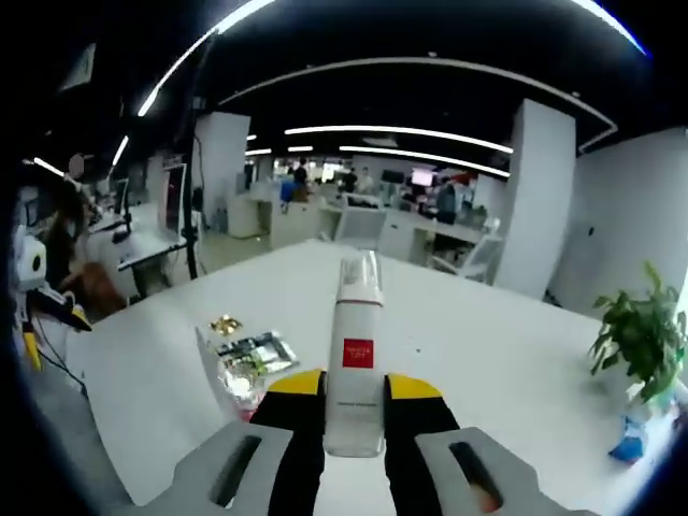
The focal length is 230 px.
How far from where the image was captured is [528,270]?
2.18 m

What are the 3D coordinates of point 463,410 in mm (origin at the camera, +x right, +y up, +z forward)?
(189, -252, 315)

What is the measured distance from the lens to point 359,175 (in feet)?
17.95

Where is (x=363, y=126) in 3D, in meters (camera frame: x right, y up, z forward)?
(0.148, 3.320, 4.556)

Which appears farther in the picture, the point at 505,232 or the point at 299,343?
the point at 505,232

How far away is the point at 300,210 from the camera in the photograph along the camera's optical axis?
270.4 centimetres

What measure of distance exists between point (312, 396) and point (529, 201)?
285.5 centimetres

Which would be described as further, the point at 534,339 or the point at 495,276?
the point at 495,276

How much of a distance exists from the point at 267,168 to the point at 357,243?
4.49 meters

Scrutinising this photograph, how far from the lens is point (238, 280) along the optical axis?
67.2 centimetres

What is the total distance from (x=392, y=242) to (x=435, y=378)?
6.572 feet

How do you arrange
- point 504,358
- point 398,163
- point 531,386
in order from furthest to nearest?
1. point 398,163
2. point 504,358
3. point 531,386

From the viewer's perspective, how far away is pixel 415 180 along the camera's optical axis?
4862 millimetres

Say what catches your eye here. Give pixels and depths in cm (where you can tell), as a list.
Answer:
- white bottle [356,366]: 10.0 cm
- sachet [256,350]: 39.8 cm
- tube [215,371]: 16.1 cm
- potted green plant [636,339]

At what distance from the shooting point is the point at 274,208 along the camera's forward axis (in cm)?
294.4

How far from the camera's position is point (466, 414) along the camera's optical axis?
30.5cm

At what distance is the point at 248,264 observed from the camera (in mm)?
802

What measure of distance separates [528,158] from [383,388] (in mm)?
2903
